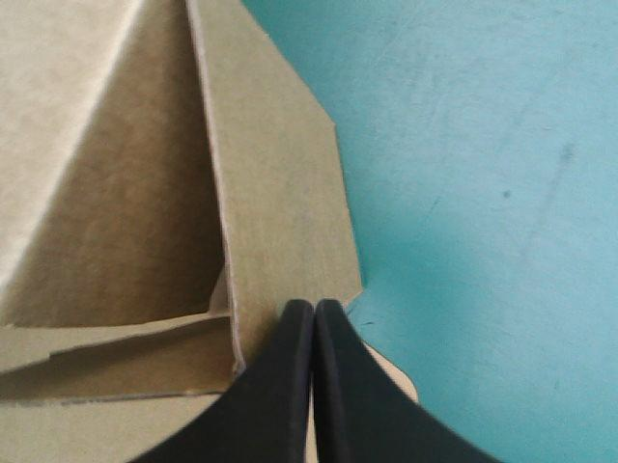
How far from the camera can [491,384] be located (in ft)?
0.862

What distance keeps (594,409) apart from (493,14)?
21.8 centimetres

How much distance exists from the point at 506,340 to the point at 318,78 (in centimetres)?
18.3

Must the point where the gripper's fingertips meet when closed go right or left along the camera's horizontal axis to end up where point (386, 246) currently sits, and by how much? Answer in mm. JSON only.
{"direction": "right", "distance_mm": 45}

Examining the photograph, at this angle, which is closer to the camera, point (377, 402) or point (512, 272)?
point (377, 402)

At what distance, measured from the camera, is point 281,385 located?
0.080 m

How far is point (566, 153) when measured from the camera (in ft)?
0.842

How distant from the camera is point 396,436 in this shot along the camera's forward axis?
65 mm

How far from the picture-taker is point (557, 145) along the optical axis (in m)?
0.258

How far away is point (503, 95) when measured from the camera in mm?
264

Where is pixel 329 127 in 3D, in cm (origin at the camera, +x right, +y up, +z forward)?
(1.2, 4.6, 26.9)

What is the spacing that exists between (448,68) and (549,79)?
0.174 ft

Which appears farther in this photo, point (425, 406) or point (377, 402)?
point (425, 406)

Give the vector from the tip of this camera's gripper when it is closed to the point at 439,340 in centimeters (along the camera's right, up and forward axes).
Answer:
(7.3, -4.2, 14.7)

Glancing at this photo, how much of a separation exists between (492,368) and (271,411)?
22.6 cm

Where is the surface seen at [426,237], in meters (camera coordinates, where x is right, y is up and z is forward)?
(0.068, -0.016, 0.272)

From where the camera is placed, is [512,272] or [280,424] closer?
[280,424]

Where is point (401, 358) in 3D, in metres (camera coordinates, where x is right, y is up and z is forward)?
(0.053, -0.085, 0.274)

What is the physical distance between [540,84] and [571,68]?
1.7 centimetres

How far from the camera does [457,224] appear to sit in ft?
0.880

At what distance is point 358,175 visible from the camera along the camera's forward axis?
0.923 feet

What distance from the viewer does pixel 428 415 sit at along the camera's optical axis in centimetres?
7.2

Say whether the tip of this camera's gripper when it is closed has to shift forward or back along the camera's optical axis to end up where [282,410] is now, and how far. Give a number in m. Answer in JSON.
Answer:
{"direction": "back", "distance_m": 0.050}

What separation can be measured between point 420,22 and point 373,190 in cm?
9.9

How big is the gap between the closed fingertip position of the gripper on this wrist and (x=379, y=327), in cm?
16.3
